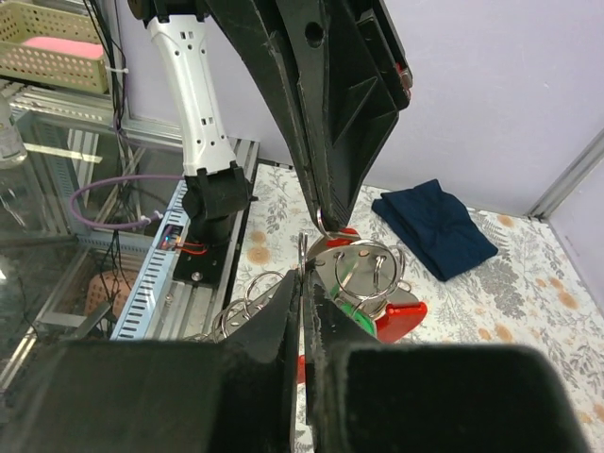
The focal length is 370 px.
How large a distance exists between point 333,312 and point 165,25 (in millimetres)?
464

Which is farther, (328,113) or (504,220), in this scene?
(504,220)

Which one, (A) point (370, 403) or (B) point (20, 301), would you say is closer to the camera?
(A) point (370, 403)

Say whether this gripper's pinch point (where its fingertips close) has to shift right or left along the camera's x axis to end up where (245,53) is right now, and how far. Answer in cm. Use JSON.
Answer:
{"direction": "left", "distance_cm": 2.6}

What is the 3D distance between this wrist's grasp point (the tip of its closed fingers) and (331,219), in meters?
0.028

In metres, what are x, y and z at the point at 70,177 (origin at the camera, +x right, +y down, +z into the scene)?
(-0.418, -0.094, 0.650)

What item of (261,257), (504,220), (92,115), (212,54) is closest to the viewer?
(261,257)

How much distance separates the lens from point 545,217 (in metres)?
0.925

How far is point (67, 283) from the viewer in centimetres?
51.3

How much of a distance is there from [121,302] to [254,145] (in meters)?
0.454

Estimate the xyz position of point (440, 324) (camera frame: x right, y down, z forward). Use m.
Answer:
(0.222, 0.153, 0.605)

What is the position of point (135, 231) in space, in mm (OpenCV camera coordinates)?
(-278, 1, 601)

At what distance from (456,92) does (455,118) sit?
57 millimetres

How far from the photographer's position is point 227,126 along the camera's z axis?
0.815m

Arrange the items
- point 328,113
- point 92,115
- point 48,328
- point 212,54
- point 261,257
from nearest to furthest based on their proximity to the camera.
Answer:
point 328,113 < point 48,328 < point 261,257 < point 212,54 < point 92,115

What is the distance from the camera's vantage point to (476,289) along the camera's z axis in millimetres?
678

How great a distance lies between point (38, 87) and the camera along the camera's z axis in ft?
2.629

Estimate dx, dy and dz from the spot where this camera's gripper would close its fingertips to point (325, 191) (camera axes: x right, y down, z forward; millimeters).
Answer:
(9, -35, 8)

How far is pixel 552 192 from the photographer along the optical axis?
89.0 centimetres

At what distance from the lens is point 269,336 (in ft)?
0.268

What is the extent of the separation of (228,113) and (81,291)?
0.463 m

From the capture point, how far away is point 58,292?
0.501m

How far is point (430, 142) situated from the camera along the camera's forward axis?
0.818m

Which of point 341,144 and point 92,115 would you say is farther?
point 92,115

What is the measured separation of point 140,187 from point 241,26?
581 millimetres

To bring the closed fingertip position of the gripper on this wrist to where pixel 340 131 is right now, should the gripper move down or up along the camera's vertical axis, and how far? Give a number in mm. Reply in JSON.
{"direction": "up", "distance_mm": 63}

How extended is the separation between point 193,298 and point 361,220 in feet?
1.185
